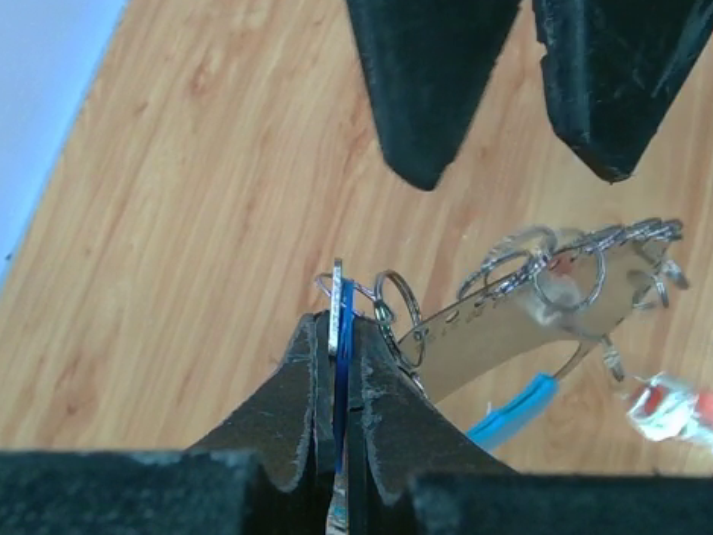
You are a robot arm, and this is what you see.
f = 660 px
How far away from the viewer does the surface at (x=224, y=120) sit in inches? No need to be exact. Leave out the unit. 23
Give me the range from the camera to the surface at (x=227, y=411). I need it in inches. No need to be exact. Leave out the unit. 19
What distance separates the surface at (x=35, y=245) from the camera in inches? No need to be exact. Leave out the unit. 25
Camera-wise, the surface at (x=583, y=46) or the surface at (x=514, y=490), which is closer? surface at (x=514, y=490)
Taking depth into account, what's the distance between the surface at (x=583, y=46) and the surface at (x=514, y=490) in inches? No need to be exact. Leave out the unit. 3
